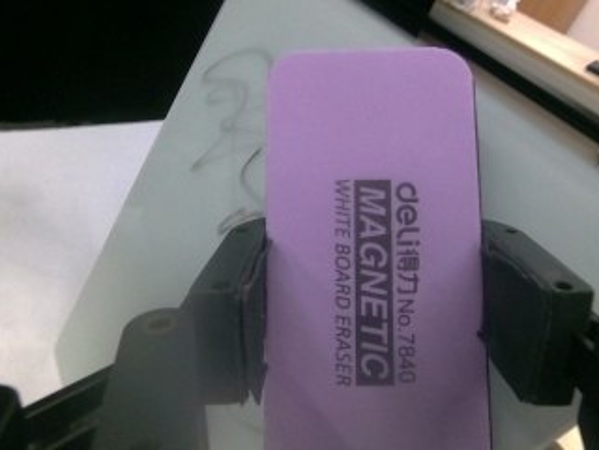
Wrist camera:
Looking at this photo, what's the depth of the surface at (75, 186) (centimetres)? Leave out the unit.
42.8
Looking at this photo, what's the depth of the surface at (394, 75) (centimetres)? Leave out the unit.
9.2
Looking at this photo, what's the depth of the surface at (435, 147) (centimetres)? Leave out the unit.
9.0
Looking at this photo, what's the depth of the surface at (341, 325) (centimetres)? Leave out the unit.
9.1
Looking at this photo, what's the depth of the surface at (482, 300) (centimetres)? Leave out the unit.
8.7
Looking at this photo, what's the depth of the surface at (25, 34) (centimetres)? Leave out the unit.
77.0
